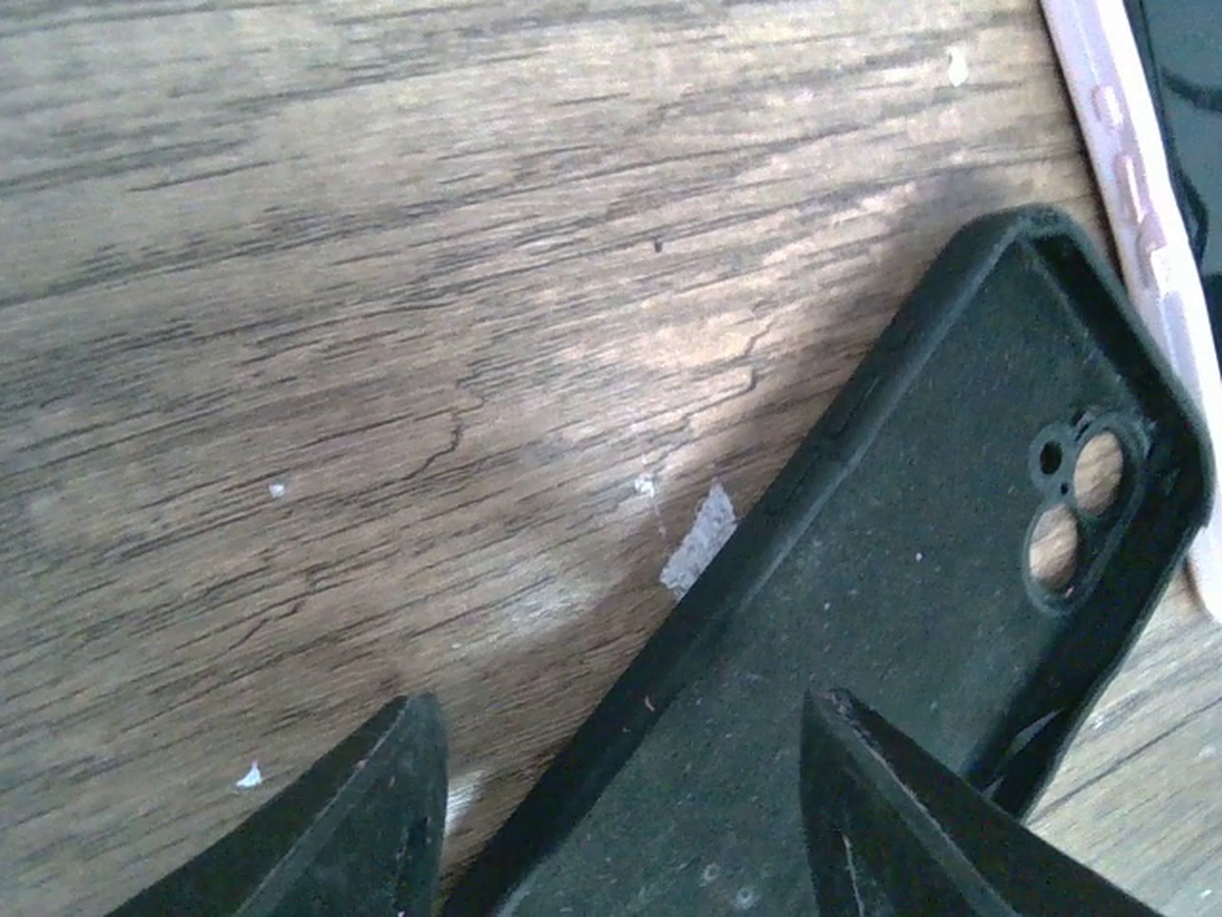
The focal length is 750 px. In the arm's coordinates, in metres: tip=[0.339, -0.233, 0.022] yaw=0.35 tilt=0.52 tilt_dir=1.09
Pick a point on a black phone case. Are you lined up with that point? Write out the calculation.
Black phone case: at (875, 581)
Spot straight below the gripper: (598, 711)
Error right in the picture ≈ 0.050 m
Error up in the picture ≈ 0.012 m
Picture right, in the arm's axes = (cos(yaw), sin(yaw)) = (cos(0.35), sin(0.35)) = (0.939, 0.343)
Picture up, in the arm's axes = (-sin(yaw), cos(yaw)) = (-0.343, 0.939)
Move = error right × picture right + error up × picture up = 0.050 × (0.939, 0.343) + 0.012 × (-0.343, 0.939) = (0.043, 0.028) m
Target = tip + move = (0.339, -0.233) + (0.043, 0.028) = (0.382, -0.205) m
Distance to move = √(0.043² + 0.028²) = 0.051 m
Lined up (within 0.02 m)? 0.051 ≥ 0.02, so no
